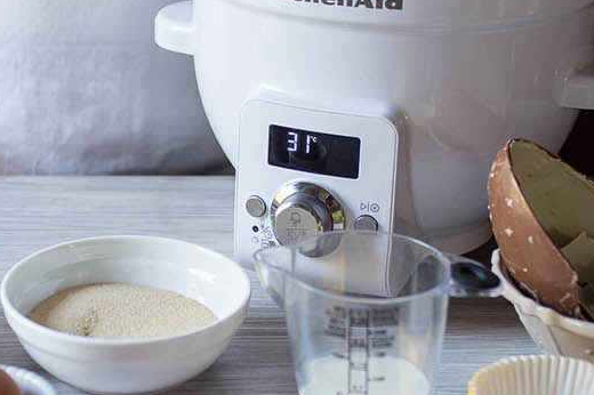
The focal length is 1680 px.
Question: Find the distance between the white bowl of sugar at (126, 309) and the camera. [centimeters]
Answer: Roughly 93.2cm.

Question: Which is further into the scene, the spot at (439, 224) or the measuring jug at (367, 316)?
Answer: The spot at (439, 224).

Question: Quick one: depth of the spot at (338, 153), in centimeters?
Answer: Roughly 95.5cm.

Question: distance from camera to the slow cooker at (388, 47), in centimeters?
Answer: Roughly 92.2cm.

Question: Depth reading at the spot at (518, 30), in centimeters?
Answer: Roughly 93.0cm.

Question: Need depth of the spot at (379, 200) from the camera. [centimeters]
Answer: Roughly 96.1cm.

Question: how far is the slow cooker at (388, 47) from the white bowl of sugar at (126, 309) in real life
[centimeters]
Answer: Roughly 20.6cm.

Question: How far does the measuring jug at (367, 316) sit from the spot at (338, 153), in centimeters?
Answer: Roughly 15.8cm.

